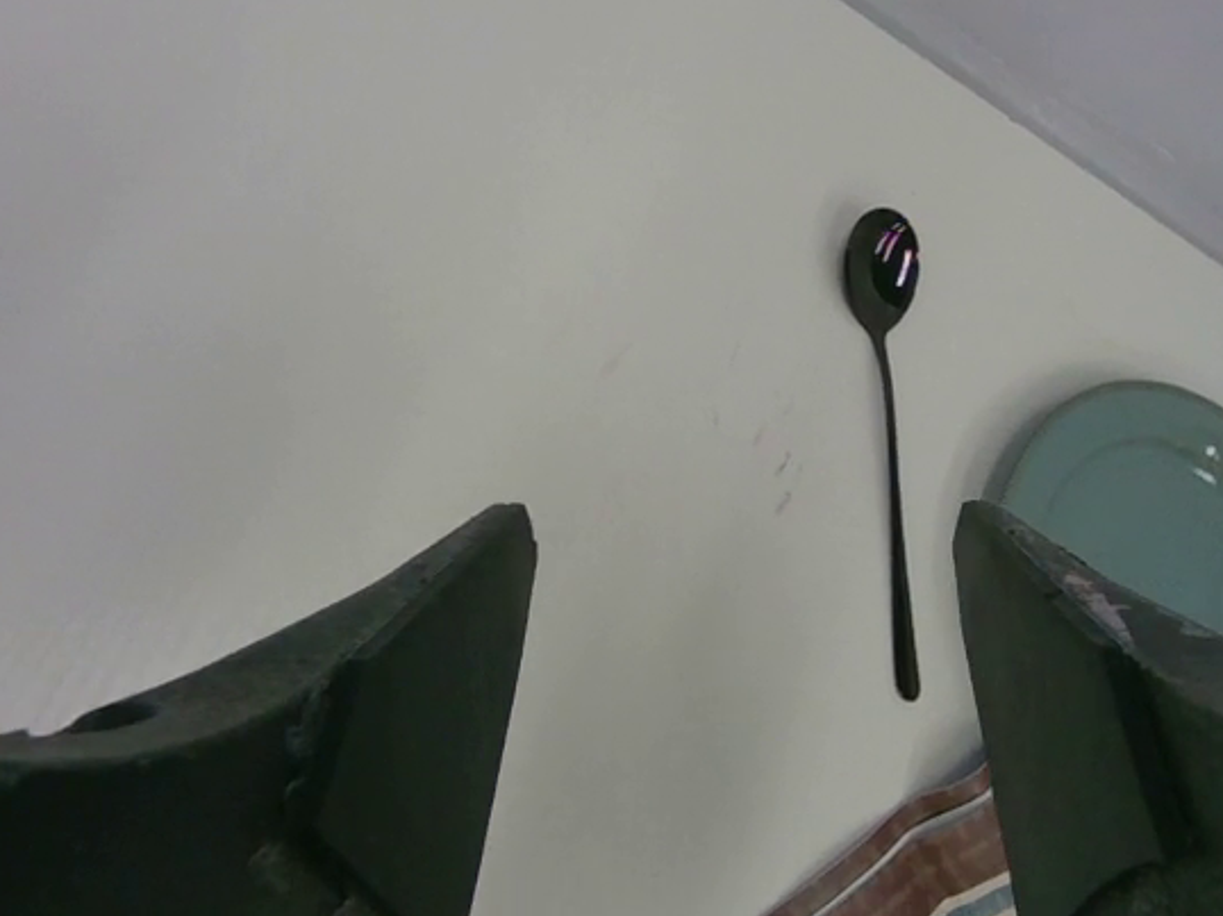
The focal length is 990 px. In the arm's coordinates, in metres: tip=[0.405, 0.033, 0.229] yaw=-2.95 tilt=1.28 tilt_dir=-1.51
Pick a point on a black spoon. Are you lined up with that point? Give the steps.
Black spoon: at (883, 246)
Spot straight below the gripper: (495, 664)
Error right in the picture ≈ 0.148 m
Error up in the picture ≈ 0.180 m
Picture right, in the arm's axes = (cos(yaw), sin(yaw)) = (cos(-2.95), sin(-2.95)) = (-0.982, -0.190)
Picture up, in the arm's axes = (-sin(yaw), cos(yaw)) = (0.190, -0.982)
Move = error right × picture right + error up × picture up = 0.148 × (-0.982, -0.190) + 0.180 × (0.190, -0.982) = (-0.111, -0.205) m
Goal = tip + move = (0.405, 0.033) + (-0.111, -0.205) = (0.294, -0.172) m
Length of the move = √((-0.111)² + (-0.205)²) = 0.233 m
Lined up (within 0.02 m)? 0.233 ≥ 0.02, so no
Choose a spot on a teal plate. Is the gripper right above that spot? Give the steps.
Teal plate: at (1151, 485)
Spot straight below the gripper: (495, 664)
Error right in the picture ≈ 0.303 m
Error up in the picture ≈ 0.093 m
Picture right, in the arm's axes = (cos(yaw), sin(yaw)) = (cos(-2.95), sin(-2.95)) = (-0.982, -0.190)
Picture up, in the arm's axes = (-sin(yaw), cos(yaw)) = (0.190, -0.982)
Move = error right × picture right + error up × picture up = 0.303 × (-0.982, -0.190) + 0.093 × (0.190, -0.982) = (-0.280, -0.149) m
Goal = tip + move = (0.405, 0.033) + (-0.280, -0.149) = (0.125, -0.116) m
Length of the move = √((-0.280)² + (-0.149)²) = 0.317 m
Lined up (within 0.02 m)? 0.317 ≥ 0.02, so no
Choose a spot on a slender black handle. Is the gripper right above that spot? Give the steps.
Slender black handle: at (903, 594)
Spot straight below the gripper: (495, 664)
Error right in the picture ≈ 0.163 m
Error up in the picture ≈ 0.034 m
Picture right, in the arm's axes = (cos(yaw), sin(yaw)) = (cos(-2.95), sin(-2.95)) = (-0.982, -0.190)
Picture up, in the arm's axes = (-sin(yaw), cos(yaw)) = (0.190, -0.982)
Move = error right × picture right + error up × picture up = 0.163 × (-0.982, -0.190) + 0.034 × (0.190, -0.982) = (-0.154, -0.064) m
Goal = tip + move = (0.405, 0.033) + (-0.154, -0.064) = (0.251, -0.031) m
Length of the move = √((-0.154)² + (-0.064)²) = 0.167 m
Lined up (within 0.02 m)? 0.167 ≥ 0.02, so no
